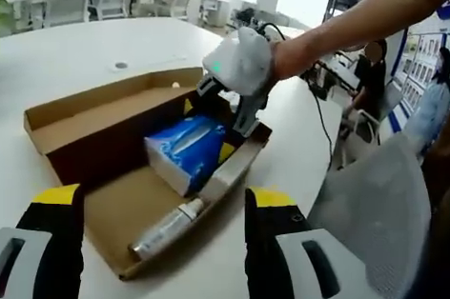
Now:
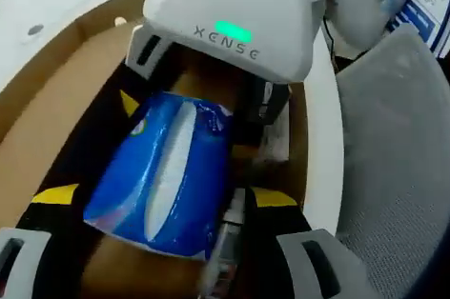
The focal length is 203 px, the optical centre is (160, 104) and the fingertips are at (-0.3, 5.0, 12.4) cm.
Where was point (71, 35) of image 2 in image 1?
[143, 82]
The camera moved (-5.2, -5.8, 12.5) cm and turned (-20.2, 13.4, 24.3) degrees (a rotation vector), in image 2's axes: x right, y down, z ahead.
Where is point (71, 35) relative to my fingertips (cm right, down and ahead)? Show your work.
Same point in image 1: (143, 82)
Lens distortion: too large to triangulate
Depth ~ 27.1 cm
Right of the camera ~ -13.2 cm
Down from the camera ~ -10.4 cm
From the fingertips = (right, down, depth) - fingertips = (-13.2, -10.4, 27.1) - (-0.3, 5.0, 12.4) = (-12.9, -15.4, 14.7) cm
Between the fingers? no
